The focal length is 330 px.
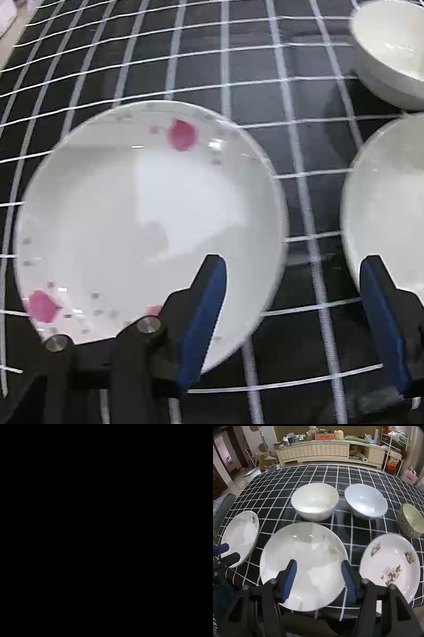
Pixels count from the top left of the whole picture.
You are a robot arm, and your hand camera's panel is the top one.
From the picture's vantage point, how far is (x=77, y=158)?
219 millimetres

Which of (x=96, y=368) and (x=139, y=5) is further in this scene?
(x=139, y=5)

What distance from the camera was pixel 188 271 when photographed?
204 mm

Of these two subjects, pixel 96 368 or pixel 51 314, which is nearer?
pixel 96 368

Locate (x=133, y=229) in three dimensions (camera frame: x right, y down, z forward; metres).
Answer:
(-0.055, 0.012, 0.220)

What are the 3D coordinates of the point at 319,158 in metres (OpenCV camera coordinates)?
(0.078, -0.038, 0.225)

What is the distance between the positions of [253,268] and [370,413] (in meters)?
0.120

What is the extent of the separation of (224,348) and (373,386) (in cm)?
9.6

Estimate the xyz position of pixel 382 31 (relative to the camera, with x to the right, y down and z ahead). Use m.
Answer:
(0.142, -0.157, 0.221)

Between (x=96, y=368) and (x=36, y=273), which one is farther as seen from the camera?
(x=36, y=273)

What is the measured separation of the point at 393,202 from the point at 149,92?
8.71 inches

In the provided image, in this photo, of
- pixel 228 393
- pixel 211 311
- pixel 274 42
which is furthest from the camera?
pixel 274 42

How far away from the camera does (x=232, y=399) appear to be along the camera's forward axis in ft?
0.575

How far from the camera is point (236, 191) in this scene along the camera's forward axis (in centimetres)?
21.1

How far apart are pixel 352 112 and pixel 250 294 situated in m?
0.165

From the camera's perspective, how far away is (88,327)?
0.630 ft

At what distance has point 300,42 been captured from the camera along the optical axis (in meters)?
0.272

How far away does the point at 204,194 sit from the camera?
21.9cm

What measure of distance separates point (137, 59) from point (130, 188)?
0.147m

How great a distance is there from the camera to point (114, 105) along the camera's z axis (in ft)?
0.898

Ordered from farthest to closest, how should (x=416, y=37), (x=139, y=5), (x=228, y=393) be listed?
(x=139, y=5), (x=416, y=37), (x=228, y=393)

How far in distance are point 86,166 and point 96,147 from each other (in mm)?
15

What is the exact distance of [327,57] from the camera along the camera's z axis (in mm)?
261
